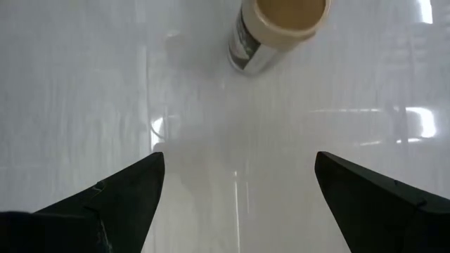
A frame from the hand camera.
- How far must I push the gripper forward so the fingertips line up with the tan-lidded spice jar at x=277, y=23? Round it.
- 7 centimetres
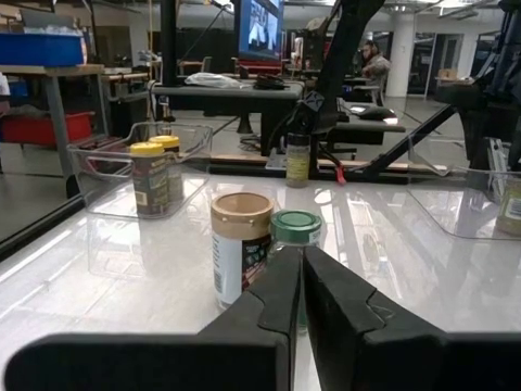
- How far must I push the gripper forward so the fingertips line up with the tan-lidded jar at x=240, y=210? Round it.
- 20 centimetres
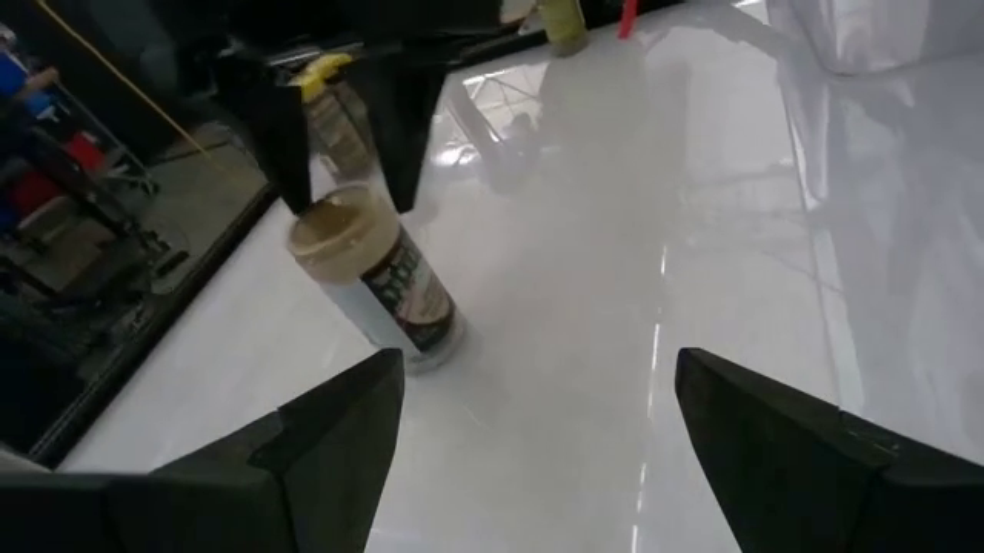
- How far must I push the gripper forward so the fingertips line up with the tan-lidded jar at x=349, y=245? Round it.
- 15 centimetres
